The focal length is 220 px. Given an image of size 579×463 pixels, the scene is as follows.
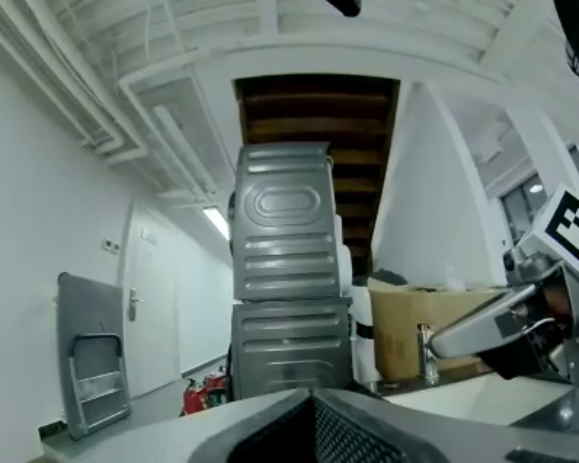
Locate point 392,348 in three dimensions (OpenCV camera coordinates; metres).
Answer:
(0.441, 0.490, 0.785)

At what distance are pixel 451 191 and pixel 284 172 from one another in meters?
1.07

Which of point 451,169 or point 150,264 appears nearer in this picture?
point 451,169

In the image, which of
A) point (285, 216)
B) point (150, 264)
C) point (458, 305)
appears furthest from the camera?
point (150, 264)

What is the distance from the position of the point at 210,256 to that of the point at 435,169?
12.977ft

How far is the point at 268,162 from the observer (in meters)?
1.18

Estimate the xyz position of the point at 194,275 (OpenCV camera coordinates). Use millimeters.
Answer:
(-1607, 694, 3504)

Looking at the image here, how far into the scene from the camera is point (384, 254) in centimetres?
241.3

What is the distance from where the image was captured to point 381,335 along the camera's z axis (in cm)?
90.4

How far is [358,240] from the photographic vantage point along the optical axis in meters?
2.69

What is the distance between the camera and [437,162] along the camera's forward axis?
1392 millimetres

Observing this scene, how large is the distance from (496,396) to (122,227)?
9.579ft

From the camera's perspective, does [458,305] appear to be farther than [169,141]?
No

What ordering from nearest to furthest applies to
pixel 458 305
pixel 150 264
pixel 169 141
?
pixel 458 305
pixel 169 141
pixel 150 264

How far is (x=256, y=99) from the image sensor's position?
170.4cm

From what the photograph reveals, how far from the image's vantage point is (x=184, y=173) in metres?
2.45

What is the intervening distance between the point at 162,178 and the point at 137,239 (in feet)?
2.66

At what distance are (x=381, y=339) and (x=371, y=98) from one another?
5.980 ft

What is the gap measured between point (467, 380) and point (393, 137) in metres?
2.14

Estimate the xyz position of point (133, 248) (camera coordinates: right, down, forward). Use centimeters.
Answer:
(-171.1, 11.3, 217.3)

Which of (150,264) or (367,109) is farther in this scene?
(150,264)

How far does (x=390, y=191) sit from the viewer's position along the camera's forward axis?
2.23 metres

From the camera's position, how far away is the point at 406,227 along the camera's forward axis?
1.88 meters
